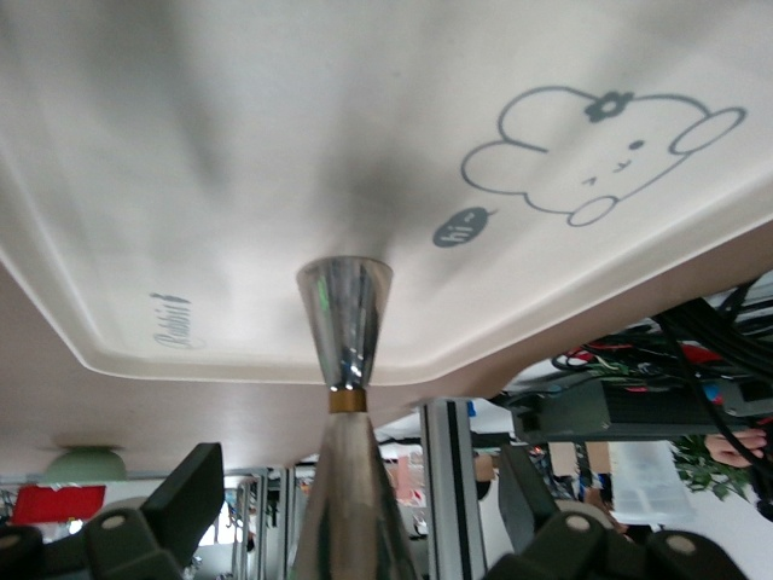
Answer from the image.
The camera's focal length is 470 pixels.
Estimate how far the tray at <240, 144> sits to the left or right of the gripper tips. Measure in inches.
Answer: Left by 1.1 in
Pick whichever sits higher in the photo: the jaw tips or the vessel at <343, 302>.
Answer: The vessel at <343, 302>
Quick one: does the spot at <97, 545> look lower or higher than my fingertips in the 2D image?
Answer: Lower
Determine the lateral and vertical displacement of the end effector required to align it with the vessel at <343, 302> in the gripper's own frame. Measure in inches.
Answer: Left by 0.3 in, then up by 2.3 in
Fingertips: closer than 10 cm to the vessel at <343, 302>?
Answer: Yes
